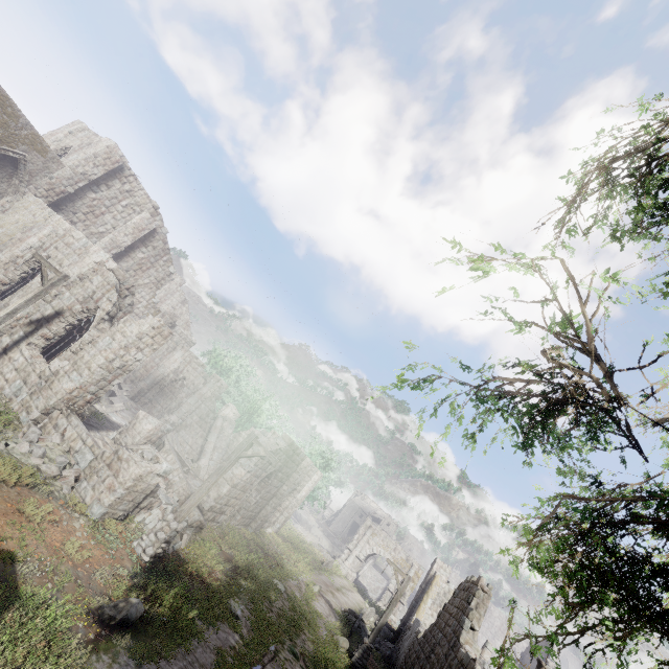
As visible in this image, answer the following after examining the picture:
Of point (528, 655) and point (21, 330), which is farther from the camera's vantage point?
point (528, 655)

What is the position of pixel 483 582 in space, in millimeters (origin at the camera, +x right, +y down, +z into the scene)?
(6582, 10970, 14781)

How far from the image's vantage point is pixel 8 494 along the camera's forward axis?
817 cm

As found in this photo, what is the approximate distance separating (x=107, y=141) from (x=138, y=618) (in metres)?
26.5

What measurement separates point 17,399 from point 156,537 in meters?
7.47

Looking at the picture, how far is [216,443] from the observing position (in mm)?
25219

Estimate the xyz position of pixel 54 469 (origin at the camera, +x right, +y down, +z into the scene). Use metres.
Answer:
(-8.42, 4.08, 10.08)

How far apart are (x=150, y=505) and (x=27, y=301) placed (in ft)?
29.8

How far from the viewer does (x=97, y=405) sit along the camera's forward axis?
768 inches

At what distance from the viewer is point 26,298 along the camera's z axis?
12844mm

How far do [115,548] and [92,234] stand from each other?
75.0 ft

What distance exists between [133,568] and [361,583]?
4329 cm

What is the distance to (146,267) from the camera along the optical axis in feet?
94.2

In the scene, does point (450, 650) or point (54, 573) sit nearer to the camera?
point (54, 573)

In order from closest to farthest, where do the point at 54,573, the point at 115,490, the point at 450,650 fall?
the point at 54,573 → the point at 115,490 → the point at 450,650

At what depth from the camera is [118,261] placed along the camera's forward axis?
26.7 meters

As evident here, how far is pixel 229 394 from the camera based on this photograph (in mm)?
38281

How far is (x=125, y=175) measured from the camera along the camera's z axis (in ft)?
78.5

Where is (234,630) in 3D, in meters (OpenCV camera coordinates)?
(-3.17, 9.40, 10.61)

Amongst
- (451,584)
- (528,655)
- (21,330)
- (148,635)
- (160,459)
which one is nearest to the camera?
(148,635)

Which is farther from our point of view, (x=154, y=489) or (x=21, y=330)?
(x=21, y=330)

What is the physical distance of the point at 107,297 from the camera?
15.1 metres

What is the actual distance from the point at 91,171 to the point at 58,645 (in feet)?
83.8
